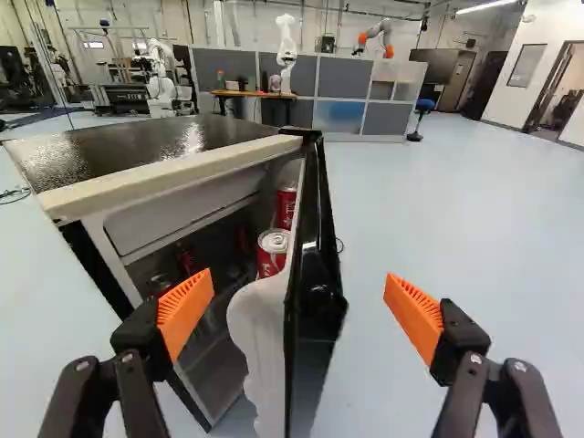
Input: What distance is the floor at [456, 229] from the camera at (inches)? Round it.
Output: 68 in
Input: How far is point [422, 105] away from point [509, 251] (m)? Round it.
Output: 3.54 m
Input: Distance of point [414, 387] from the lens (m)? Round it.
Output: 0.79 m
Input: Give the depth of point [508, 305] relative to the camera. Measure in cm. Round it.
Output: 113 cm
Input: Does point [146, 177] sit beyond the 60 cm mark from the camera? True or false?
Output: False
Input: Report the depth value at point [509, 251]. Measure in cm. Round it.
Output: 152 cm
